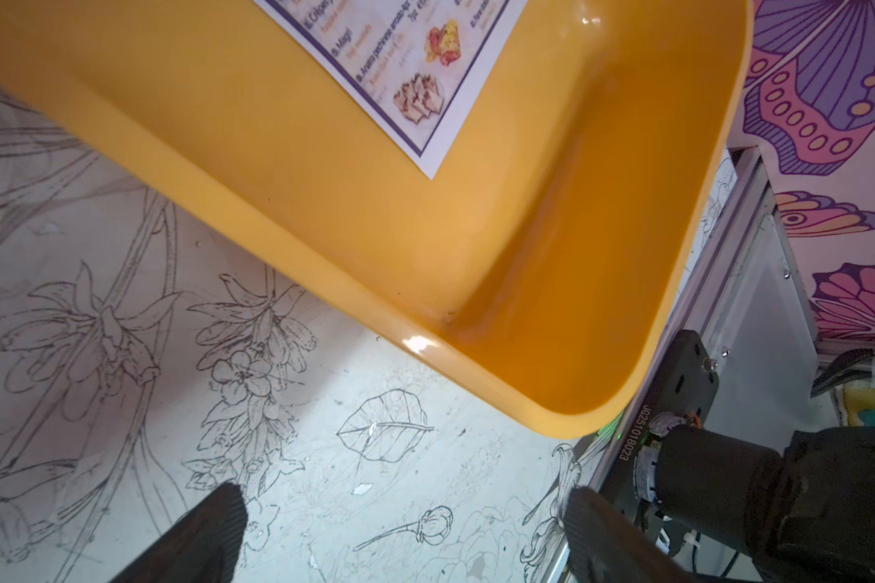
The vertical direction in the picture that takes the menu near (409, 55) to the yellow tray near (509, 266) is down.
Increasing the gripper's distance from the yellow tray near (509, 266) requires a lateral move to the left.
